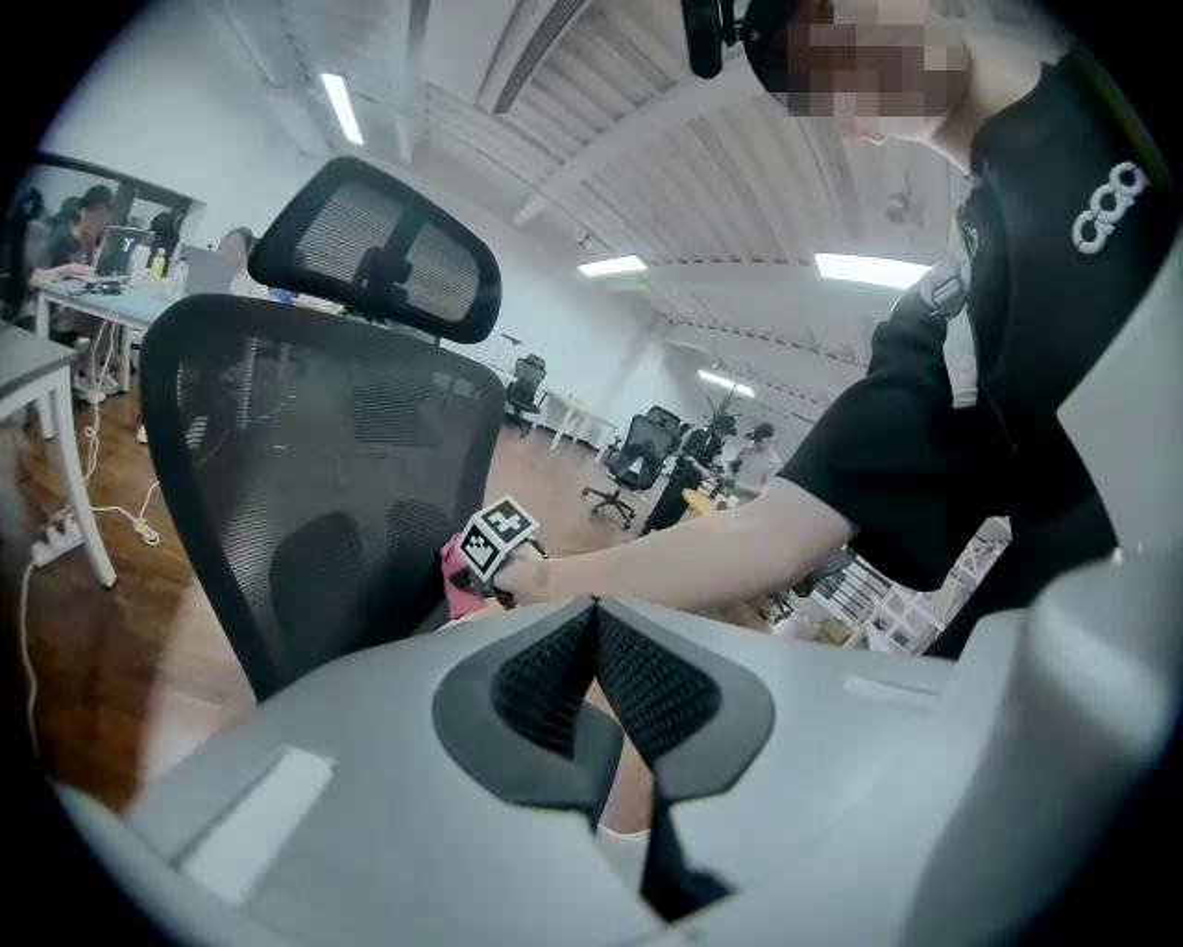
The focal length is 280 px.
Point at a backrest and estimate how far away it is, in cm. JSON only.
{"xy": [647, 442], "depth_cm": 248.7}
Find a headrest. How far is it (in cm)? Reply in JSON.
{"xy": [400, 265], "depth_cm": 25.1}
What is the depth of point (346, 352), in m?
0.244
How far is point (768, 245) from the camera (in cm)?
172.6
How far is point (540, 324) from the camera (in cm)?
373.6
